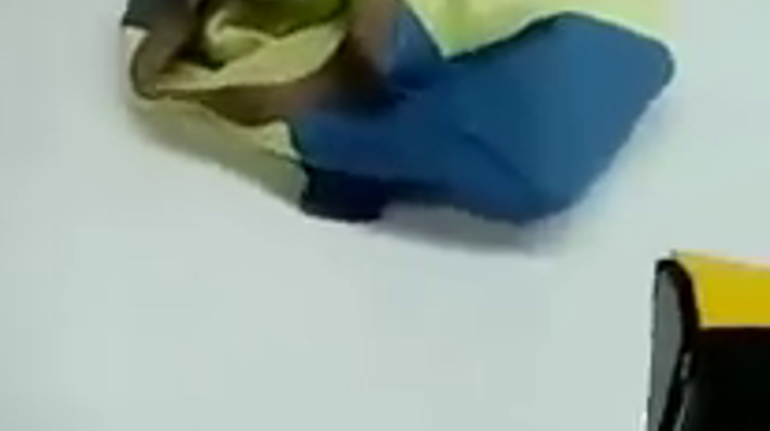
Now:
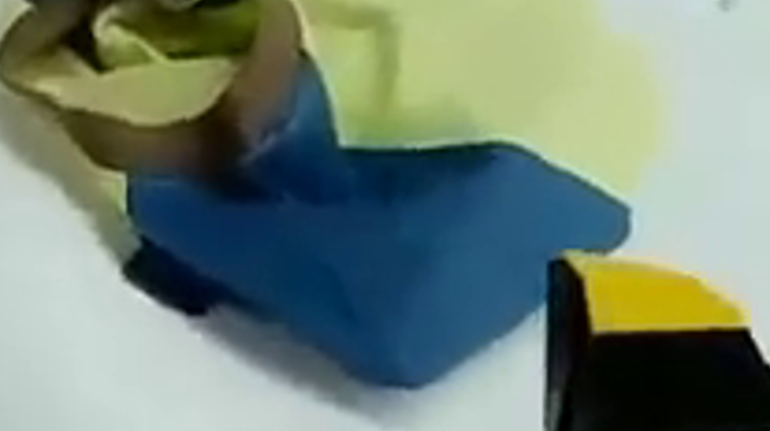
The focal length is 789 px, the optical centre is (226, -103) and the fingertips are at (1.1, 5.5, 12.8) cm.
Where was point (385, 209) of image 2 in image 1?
[498, 76]
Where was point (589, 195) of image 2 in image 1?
[638, 40]
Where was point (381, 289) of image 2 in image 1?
[518, 139]
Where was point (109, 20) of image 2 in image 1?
[220, 23]
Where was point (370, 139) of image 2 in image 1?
[463, 44]
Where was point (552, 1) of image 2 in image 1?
out of view
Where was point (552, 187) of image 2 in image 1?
[609, 38]
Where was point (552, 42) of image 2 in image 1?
out of view
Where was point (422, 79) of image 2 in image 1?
out of view
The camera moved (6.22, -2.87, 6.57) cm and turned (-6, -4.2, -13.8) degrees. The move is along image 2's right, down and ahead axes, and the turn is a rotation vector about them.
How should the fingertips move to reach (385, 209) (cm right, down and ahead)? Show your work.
In image 1: (498, 76)
Lens distortion: large, but it has little effect on this depth
With the camera's turn undone = (498, 76) rotated by (6, 4.2, 13.8) degrees = (516, 61)
Parallax in y = 61 - 209 = -148 px
Pixels from centre = 61 - (-103) = 164 px
Depth = (focal length * move down - pixels from centre * move ahead) / parallax = (789 * (-2.87) - 164 * 6.57) / (-148) = (-2264.43 - 1077.48) / (-148) = -3341.91 / (-148) = 22.6 cm
Right of the camera ~ 4.9 cm
Down from the camera ~ 9.6 cm
From the fingertips = (right, down, depth) - fingertips = (4.9, 9.6, 22.6) - (1.1, 5.5, 12.8) = (3.8, 4.1, 9.8) cm
Between the fingers? no
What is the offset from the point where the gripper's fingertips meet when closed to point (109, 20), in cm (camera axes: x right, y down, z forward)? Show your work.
In image 1: (220, 23)
Lens distortion: small
With the camera's turn undone = (220, 23) rotated by (6, 4.2, 13.8) degrees = (257, -58)
Parallax in x = 257 - 109 = 148 px
Pixels from centre = 257 - 226 = 31 px
Depth = (focal length * move right - pixels from centre * move ahead) / parallax = (789 * 6.22 - 31 * 6.57) / 148 = (4907.58 - 203.67) / 148 = 4703.91 / 148 = 31.8 cm
Right of the camera = (x - centre x) * depth / focal length = (109 - 226) * 31.8 / 789 = -4.7 cm
Down from the camera = (y - centre y) * depth / focal length = (20 - (-103)) * 31.8 / 789 = 5.0 cm
From the fingertips = (right, down, depth) - fingertips = (-4.7, 5.0, 31.8) - (1.1, 5.5, 12.8) = (-5.8, -0.5, 19.0) cm
Between the fingers? no
